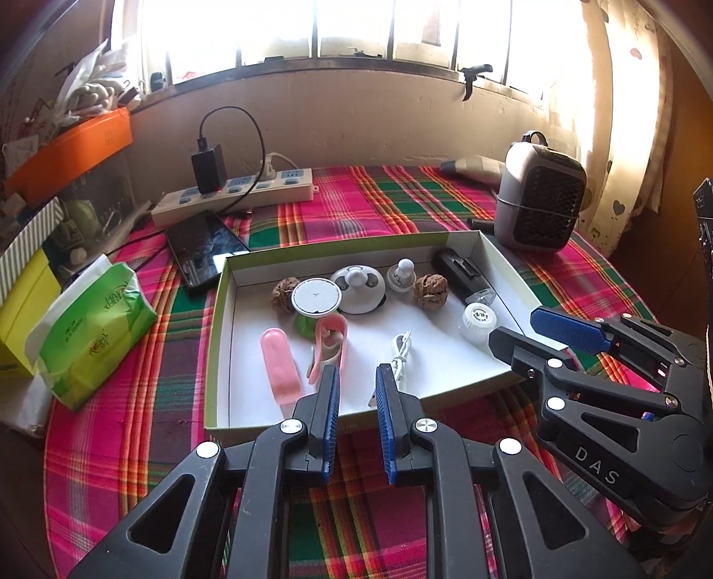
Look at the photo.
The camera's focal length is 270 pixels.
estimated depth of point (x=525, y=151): 21.6 centimeters.
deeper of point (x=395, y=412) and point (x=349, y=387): Point (x=349, y=387).
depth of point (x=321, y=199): 36.7 centimeters.
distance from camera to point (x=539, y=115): 44.7 centimeters.
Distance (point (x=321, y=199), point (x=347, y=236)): 11.0 centimeters.
